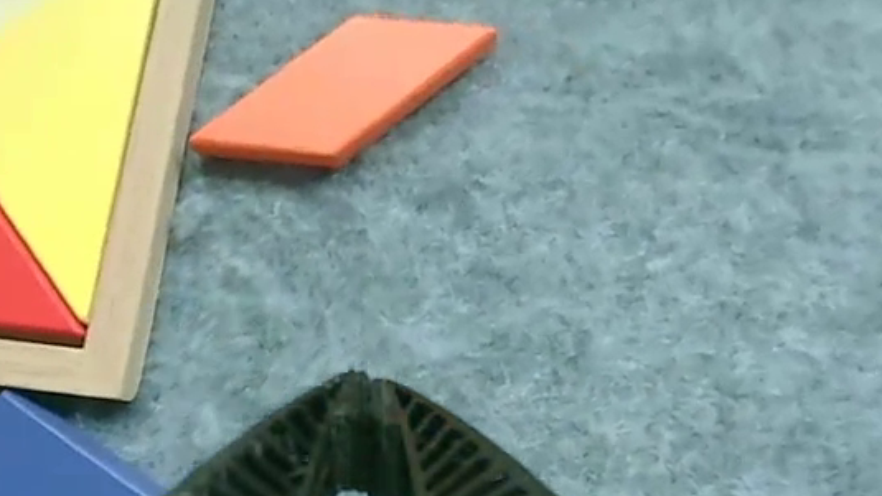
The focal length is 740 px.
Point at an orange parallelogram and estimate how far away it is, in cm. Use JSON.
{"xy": [345, 89], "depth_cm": 16.9}
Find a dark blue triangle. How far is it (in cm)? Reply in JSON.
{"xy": [15, 488], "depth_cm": 15.3}
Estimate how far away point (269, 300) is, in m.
0.169
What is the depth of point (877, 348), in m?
0.163
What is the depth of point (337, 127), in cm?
16.7
